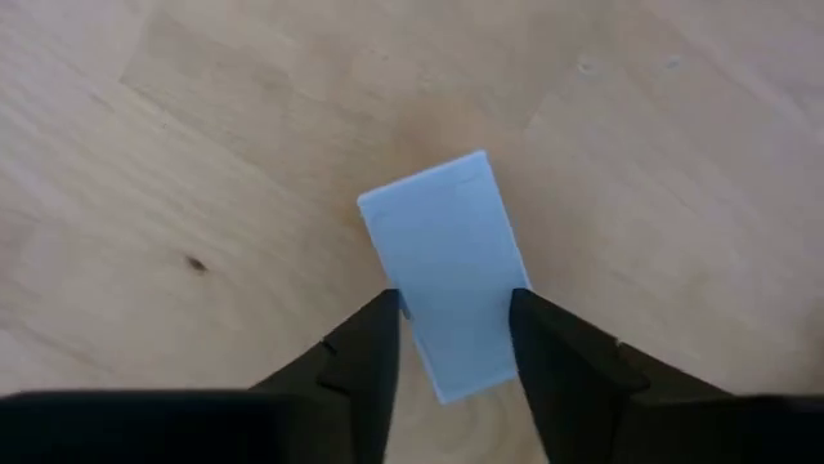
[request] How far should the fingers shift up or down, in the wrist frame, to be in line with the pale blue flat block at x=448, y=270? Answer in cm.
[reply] On the wrist cam picture, the pale blue flat block at x=448, y=270 is away from where the fingers aim, vertically, by 1.2 cm up.
